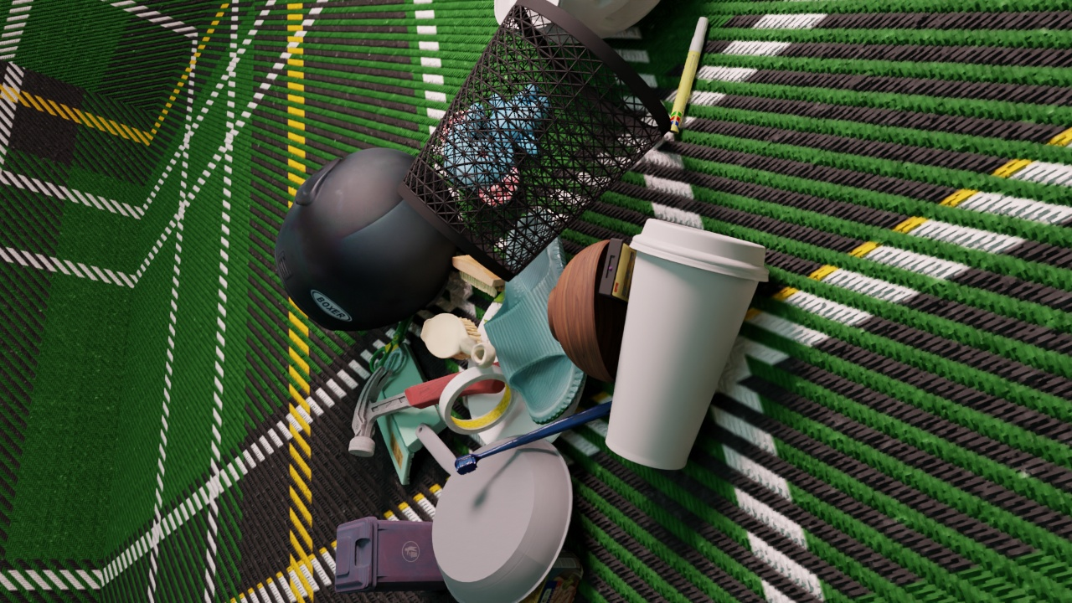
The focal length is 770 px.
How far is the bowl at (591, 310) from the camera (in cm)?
80.4
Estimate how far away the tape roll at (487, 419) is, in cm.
91.5
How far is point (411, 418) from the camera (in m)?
1.13
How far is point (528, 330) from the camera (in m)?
0.87
